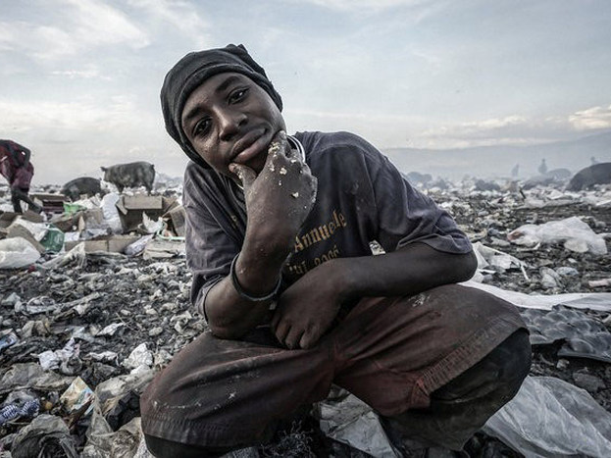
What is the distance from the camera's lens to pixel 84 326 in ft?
8.61

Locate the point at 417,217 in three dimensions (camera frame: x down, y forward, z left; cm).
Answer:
(-4, 109, -36)

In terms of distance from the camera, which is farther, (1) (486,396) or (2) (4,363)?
(2) (4,363)

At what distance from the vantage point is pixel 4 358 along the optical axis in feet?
7.12

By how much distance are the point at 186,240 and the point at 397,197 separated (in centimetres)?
84

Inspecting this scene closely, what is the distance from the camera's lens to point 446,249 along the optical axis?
104 cm

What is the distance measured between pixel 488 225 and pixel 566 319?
3948 mm

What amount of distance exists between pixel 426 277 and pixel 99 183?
45.3 feet

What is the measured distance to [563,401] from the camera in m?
1.40

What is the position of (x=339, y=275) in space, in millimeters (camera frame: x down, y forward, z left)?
(139, 1020, -103)

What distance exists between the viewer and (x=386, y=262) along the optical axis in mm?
1039

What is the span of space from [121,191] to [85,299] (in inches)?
419

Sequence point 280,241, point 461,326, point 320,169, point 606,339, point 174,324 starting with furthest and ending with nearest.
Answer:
point 174,324 > point 606,339 > point 320,169 > point 461,326 > point 280,241

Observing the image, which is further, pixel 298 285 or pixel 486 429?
pixel 486 429

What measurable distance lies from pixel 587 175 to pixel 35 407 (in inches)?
708

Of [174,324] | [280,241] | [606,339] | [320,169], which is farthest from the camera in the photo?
[174,324]

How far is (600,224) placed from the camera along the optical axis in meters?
5.29

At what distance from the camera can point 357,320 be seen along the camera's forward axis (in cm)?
114

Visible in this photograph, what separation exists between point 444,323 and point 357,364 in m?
0.33

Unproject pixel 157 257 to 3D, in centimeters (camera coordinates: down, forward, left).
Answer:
(38, 446, 196)

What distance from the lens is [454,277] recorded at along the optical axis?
3.55 ft

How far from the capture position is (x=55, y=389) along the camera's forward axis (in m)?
1.77

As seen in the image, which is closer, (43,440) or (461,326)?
(461,326)
